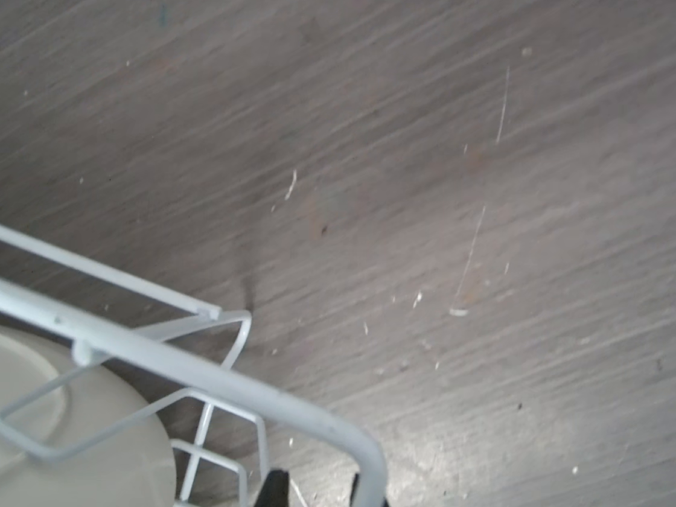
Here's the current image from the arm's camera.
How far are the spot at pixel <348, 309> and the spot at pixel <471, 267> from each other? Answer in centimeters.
5.5 cm.
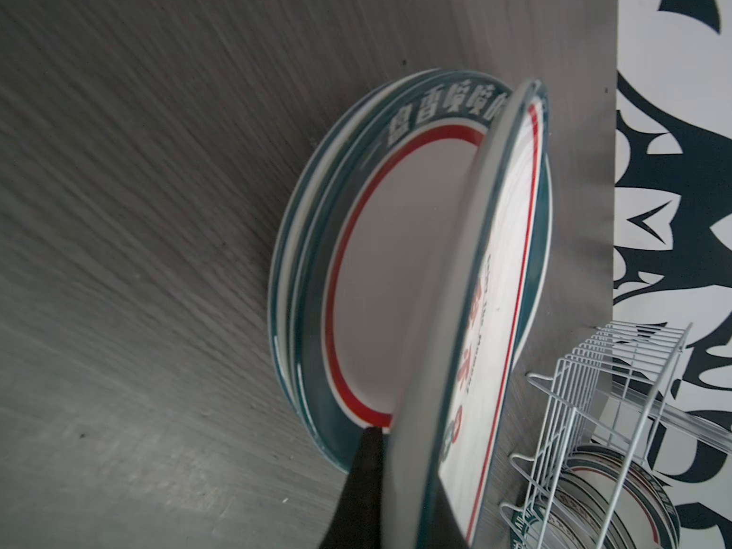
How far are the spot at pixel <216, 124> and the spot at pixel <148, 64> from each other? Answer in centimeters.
2.3 cm.
